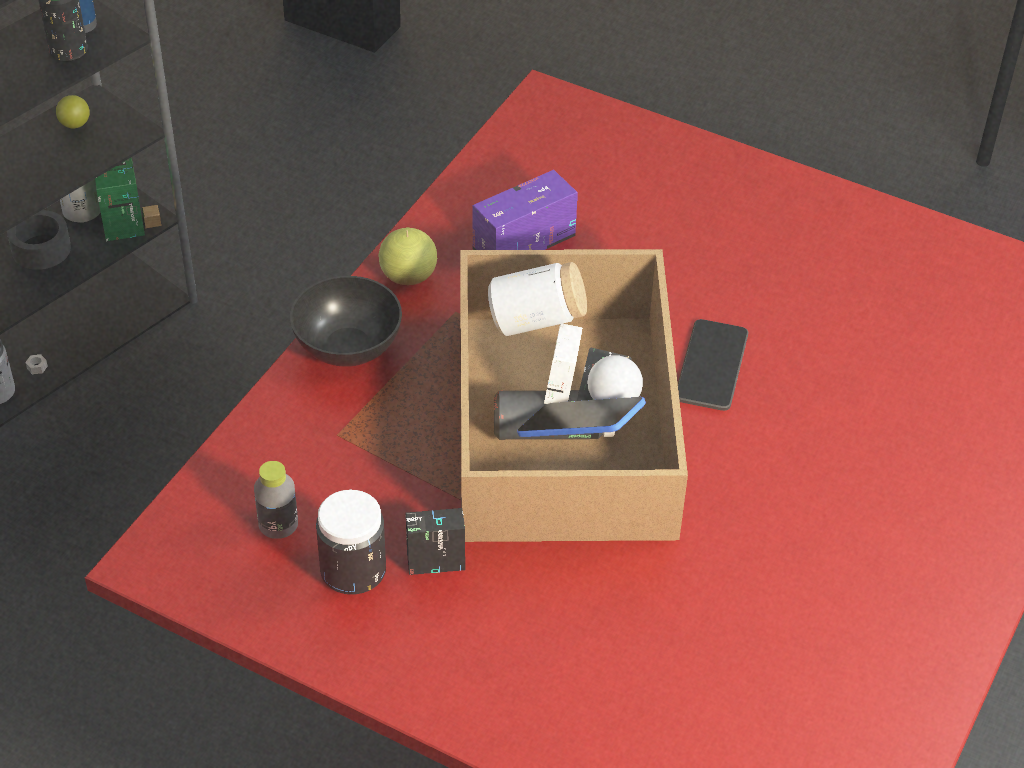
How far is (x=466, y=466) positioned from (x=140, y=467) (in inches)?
49.98

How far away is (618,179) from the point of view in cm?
271.0

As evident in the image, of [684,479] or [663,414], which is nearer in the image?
[684,479]

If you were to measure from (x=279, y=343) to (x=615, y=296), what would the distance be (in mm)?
1174

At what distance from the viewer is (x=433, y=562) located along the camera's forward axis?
2210mm

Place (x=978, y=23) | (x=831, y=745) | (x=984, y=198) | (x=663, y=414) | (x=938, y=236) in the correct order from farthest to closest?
(x=978, y=23) → (x=984, y=198) → (x=938, y=236) → (x=663, y=414) → (x=831, y=745)

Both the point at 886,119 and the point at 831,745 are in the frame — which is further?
the point at 886,119

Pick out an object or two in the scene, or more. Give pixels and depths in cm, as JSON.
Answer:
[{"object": "ball", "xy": [614, 378], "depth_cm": 226.7}, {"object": "bottle", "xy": [275, 501], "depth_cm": 220.7}]

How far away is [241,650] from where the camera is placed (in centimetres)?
214.6

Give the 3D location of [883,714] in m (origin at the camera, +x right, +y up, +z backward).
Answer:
(0.413, -0.367, -2.103)

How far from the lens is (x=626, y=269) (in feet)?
8.028

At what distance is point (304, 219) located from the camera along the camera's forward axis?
374.3 cm

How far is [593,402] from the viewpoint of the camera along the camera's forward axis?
7.439ft

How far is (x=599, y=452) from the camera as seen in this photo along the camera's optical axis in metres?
2.352

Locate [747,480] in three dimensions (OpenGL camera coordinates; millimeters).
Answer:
(290, -119, -2331)

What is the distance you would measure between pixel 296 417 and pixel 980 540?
855mm

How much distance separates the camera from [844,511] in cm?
230.0

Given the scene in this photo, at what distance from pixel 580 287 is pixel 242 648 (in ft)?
1.995
